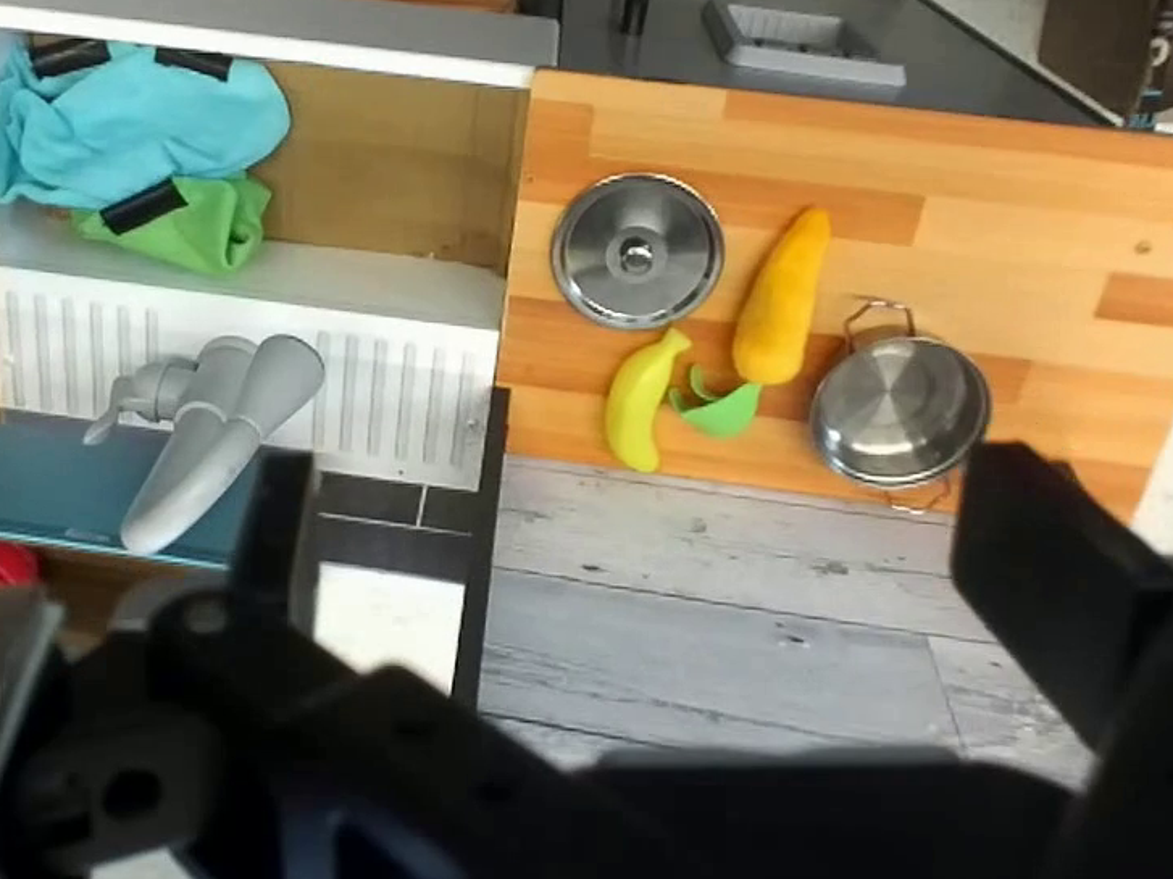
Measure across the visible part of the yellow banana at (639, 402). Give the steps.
Real size ≈ 8.1 cm
Opposite edges: (623, 465), (656, 340)
Size in pixels = √((656 − 623)² + (465 − 340)²) = 129 px
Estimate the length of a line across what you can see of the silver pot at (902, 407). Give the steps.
Real size ≈ 9.2 cm
Opposite edges: (864, 484), (936, 338)
Size in pixels = √((936 − 864)² + (484 − 338)²) = 163 px
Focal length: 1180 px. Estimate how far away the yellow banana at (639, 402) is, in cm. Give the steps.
Distance = focal length × real size / size in pixels = 1180 × 8.1 / 129 = 74.1 cm
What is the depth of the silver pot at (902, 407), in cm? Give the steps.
Distance = focal length × real size / size in pixels = 1180 × 9.2 / 163 = 66.6 cm
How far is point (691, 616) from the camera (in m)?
0.619
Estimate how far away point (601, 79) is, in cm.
65.4
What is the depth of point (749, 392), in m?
0.680
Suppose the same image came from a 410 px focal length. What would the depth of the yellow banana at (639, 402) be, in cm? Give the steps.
Distance = focal length × real size / size in pixels = 410 × 8.1 / 129 = 25.7 cm
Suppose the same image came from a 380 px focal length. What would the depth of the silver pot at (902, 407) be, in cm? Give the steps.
Distance = focal length × real size / size in pixels = 380 × 9.2 / 163 = 21.4 cm
